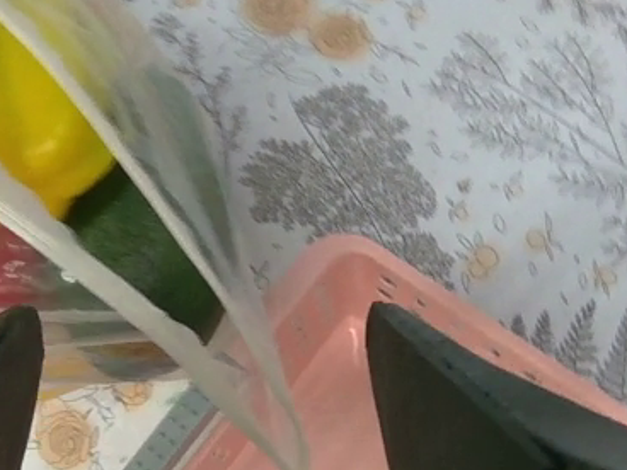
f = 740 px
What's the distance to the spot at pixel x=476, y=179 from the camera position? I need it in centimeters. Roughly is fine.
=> 37cm
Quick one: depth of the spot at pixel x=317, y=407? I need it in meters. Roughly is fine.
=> 0.33m
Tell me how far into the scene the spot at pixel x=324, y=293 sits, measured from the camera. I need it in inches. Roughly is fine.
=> 11in
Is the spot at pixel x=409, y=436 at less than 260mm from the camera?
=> yep
